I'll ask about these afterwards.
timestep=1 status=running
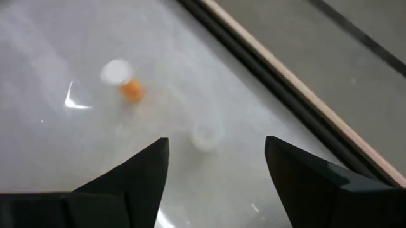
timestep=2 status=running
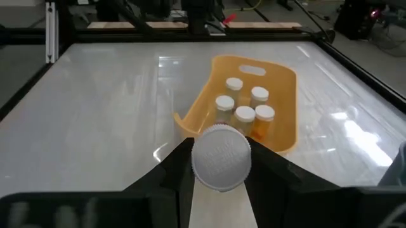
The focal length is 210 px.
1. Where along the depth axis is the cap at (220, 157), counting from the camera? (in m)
0.085 m
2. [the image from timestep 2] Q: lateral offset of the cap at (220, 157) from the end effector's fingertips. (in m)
0.003 m to the left
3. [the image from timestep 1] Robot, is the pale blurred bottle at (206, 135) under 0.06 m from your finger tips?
no
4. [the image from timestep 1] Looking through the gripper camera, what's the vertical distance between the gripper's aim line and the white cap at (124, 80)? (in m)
0.016 m up
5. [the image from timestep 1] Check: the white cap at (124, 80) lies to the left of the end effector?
yes
